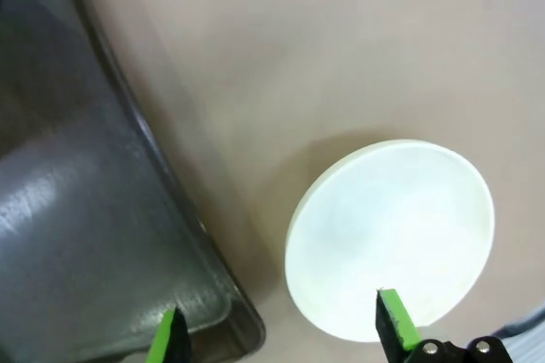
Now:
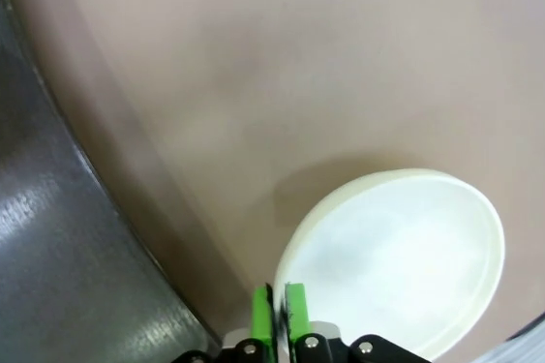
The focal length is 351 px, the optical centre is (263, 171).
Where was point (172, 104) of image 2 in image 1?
[218, 81]
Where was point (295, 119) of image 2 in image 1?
[321, 100]
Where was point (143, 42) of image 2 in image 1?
[196, 28]
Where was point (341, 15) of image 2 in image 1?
[362, 16]
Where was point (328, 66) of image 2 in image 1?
[350, 57]
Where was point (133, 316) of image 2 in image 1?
[162, 276]
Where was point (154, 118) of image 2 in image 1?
[201, 93]
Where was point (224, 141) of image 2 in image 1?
[260, 116]
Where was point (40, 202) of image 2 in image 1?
[86, 165]
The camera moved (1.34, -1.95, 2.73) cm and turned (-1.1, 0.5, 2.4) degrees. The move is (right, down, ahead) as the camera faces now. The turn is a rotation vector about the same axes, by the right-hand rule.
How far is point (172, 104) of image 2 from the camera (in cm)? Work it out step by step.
Same point in image 1: (218, 81)
Lens distortion: small
Without the rotation = (218, 81) rotated by (1.1, -0.5, -2.4) degrees = (211, 76)
Parallax in x = 211 - 172 = 39 px
Pixels from centre = 211 - 263 = -52 px
Depth = (focal length · move right - pixels from centre · move ahead) / parallax = (351 · 1.34 - (-52) · 2.73) / 39 = (470.34 - (-141.96)) / 39 = 612.3 / 39 = 15.7 cm
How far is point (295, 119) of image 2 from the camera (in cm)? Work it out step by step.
Same point in image 1: (321, 100)
Lens distortion: small
Without the rotation = (321, 100) rotated by (1.1, -0.5, -2.4) degrees = (315, 91)
Parallax in y = 91 - 119 = -28 px
Pixels from centre = 91 - 171 = -80 px
Depth = (focal length · move down - pixels from centre · move ahead) / parallax = (351 · (-1.95) - (-80) · 2.73) / (-28) = (-684.45 - (-218.4)) / (-28) = -466.05 / (-28) = 16.6 cm
